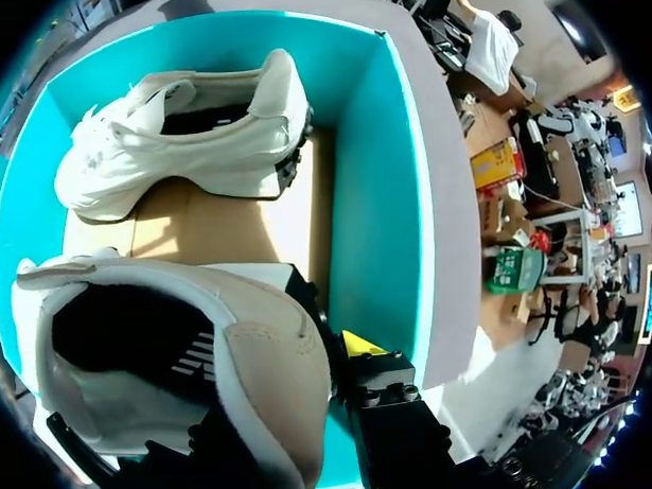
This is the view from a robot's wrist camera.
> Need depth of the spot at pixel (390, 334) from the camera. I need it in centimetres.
10.4 centimetres from the camera.
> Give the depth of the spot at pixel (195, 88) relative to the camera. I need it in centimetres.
Roughly 12.3 centimetres from the viewpoint.
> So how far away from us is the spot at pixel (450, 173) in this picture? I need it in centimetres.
Depth: 28.1 centimetres.
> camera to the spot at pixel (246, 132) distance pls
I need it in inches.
The spot at pixel (246, 132) sits about 4.6 inches away.
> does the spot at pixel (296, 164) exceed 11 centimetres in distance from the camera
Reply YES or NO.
YES
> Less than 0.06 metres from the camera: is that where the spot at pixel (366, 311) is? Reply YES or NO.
NO
